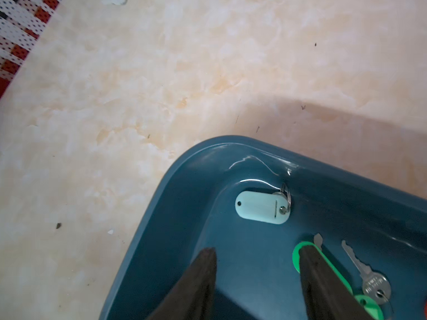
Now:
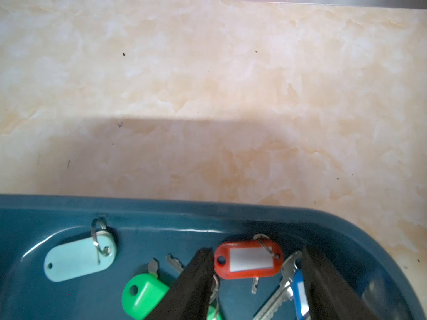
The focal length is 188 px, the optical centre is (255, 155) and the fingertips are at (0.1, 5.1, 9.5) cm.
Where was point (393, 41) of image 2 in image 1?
out of view
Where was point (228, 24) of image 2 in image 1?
out of view
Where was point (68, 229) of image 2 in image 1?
[253, 181]
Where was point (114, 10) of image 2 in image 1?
[312, 2]
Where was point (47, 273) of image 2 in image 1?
[236, 208]
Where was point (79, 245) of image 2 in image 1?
[262, 197]
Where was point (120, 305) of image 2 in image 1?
[291, 260]
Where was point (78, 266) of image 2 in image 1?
[260, 213]
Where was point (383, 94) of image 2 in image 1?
out of view
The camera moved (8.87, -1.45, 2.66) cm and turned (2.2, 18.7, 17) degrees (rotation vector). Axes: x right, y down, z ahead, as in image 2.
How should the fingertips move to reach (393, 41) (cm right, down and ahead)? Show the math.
Same point in image 1: out of view, so can't triangulate
Depth by eye ≈ 18.1 cm
Right of the camera ≈ 13.3 cm
Down from the camera ≈ -10.3 cm
Offset = (right, down, depth) - fingertips = (13.3, -10.3, 18.1) - (0.1, 5.1, 9.5) = (13.2, -15.4, 8.6) cm
Between the fingers? no
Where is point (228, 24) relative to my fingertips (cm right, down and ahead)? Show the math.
Same point in image 1: out of view, so can't triangulate
Depth by eye ≈ 18.6 cm
Right of the camera ≈ -2.8 cm
Down from the camera ≈ -12.1 cm
Offset = (right, down, depth) - fingertips = (-2.8, -12.1, 18.6) - (0.1, 5.1, 9.5) = (-2.9, -17.2, 9.1) cm
Between the fingers? no
